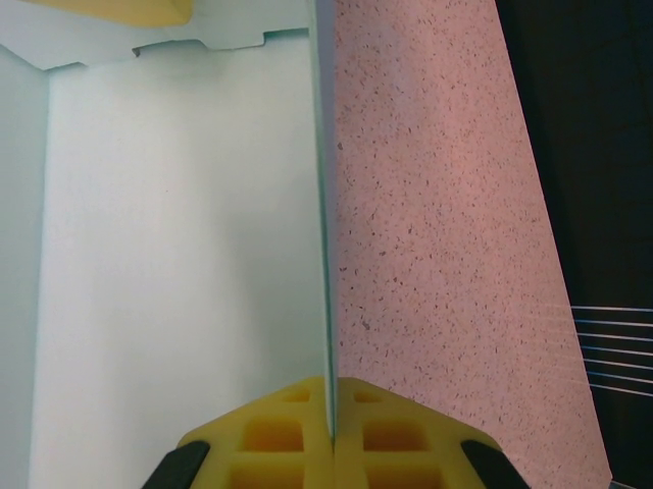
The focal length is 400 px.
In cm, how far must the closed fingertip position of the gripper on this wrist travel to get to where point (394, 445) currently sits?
2.3

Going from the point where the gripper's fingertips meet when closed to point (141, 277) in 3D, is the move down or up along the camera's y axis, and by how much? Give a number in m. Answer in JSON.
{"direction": "up", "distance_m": 0.024}

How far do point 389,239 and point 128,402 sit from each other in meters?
0.175

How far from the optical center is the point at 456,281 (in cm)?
30.7

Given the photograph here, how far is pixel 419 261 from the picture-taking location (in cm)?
28.0

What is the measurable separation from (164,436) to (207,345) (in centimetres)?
3.4

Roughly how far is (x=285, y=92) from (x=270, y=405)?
10.7 cm

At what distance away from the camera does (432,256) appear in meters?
0.289

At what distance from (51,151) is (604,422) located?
0.633 meters

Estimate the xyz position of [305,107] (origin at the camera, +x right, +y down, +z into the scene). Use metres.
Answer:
(-0.008, -0.050, 0.140)

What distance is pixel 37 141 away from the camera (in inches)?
5.44

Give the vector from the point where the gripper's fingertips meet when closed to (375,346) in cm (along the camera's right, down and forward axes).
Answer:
(2.8, 2.6, 15.5)

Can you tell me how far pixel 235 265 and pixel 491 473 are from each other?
0.104 meters

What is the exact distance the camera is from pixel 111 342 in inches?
5.42

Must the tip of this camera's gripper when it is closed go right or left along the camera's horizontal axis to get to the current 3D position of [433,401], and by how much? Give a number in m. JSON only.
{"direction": "right", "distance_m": 0.073}

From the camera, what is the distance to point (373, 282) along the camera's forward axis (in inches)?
9.82

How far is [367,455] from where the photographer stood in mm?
60

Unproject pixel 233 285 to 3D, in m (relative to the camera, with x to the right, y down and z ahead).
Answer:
(-0.033, 0.013, 0.139)

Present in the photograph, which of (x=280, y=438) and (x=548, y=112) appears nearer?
(x=280, y=438)

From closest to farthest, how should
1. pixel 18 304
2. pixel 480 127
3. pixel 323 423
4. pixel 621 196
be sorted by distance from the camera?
pixel 323 423 < pixel 18 304 < pixel 480 127 < pixel 621 196

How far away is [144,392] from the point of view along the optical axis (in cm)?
13.7

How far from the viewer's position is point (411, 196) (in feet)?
0.911

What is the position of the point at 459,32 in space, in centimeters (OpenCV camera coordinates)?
(11.0, -18.1, 33.0)

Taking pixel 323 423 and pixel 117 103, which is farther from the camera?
pixel 117 103

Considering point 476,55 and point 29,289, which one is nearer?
point 29,289

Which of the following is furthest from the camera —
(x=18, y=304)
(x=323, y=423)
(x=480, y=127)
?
(x=480, y=127)

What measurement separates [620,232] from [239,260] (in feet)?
1.403
